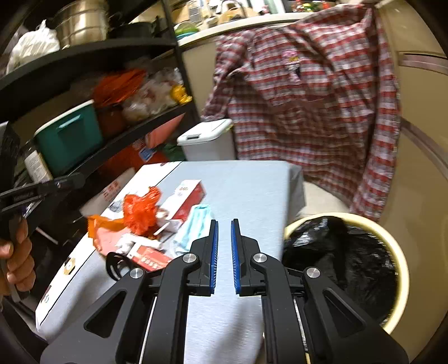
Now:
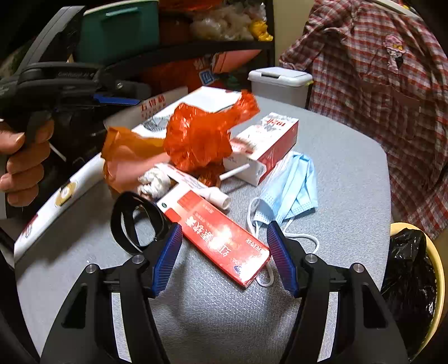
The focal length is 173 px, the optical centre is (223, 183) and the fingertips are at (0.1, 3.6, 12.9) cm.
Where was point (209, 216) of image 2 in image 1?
[151, 255]
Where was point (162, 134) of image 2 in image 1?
[121, 214]
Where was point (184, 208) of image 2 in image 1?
[140, 254]
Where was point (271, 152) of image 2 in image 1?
[181, 210]
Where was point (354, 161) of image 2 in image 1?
[252, 189]
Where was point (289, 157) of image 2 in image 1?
[192, 210]
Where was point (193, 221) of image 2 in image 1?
[144, 259]
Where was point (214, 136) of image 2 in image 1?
[145, 213]
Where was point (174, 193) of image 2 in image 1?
[134, 248]
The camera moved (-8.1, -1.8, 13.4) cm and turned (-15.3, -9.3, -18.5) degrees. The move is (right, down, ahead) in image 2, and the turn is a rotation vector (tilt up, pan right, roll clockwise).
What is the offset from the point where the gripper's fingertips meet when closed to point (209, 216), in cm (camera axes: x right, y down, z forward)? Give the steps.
Same point in image 1: (151, 255)
Lens distortion: too large to triangulate
Estimated depth ≈ 13.8 cm
Right of the camera = (x - centre x) · depth / focal length = (209 - 223) · 13.8 / 173 = -1.1 cm
Down from the camera = (y - centre y) · depth / focal length = (216 - 183) · 13.8 / 173 = 2.6 cm
Offset = (right, down, depth) - fingertips = (-1.1, 2.6, 13.8) - (0.1, 3.6, 12.9) = (-1.2, -1.0, 0.9) cm
If I closed now, would that point be between the fingertips? maybe
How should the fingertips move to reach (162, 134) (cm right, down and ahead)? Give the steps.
Same point in image 1: (121, 214)
Lens distortion: too large to triangulate
Estimated depth ≈ 28.9 cm
Right of the camera ≈ -11.1 cm
Down from the camera ≈ -8.9 cm
Offset = (right, down, depth) - fingertips = (-11.1, -8.9, 28.9) - (0.1, 3.6, 12.9) = (-11.2, -12.5, 16.0) cm
If I closed now, would that point be between the fingertips? no
